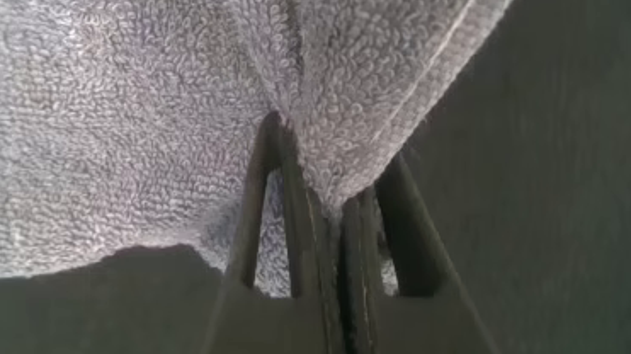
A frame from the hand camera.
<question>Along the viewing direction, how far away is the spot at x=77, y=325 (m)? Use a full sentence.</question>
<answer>Relative to the camera, the spot at x=77, y=325 sits at a depth of 0.191 metres.</answer>
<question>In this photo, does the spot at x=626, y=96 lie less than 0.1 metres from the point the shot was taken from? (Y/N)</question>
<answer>N</answer>
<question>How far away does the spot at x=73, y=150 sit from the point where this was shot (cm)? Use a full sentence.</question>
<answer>Along the camera's viewing axis, the spot at x=73, y=150 is 17.6 centimetres out.</answer>
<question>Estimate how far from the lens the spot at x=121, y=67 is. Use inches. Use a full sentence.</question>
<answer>In this image, the depth of the spot at x=121, y=67 is roughly 6.7 inches.</answer>
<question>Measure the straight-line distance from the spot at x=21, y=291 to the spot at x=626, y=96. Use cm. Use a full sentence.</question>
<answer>A straight line from the spot at x=21, y=291 to the spot at x=626, y=96 would be 24.2 centimetres long.</answer>
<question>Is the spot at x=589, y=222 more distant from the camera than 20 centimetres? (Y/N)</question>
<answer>Y</answer>
